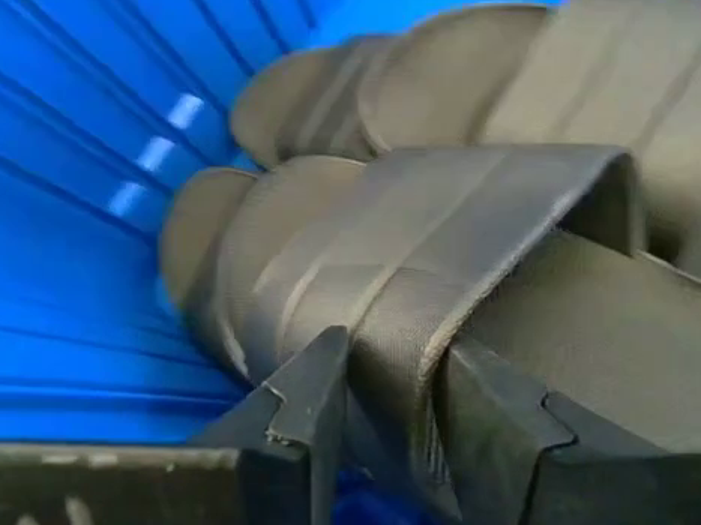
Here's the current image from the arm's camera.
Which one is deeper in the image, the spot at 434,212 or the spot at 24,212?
spot at 24,212
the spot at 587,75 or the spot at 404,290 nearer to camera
spot at 404,290
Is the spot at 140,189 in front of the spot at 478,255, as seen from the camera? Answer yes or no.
no
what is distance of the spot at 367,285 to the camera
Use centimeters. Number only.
10.4
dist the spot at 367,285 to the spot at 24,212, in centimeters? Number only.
19.2
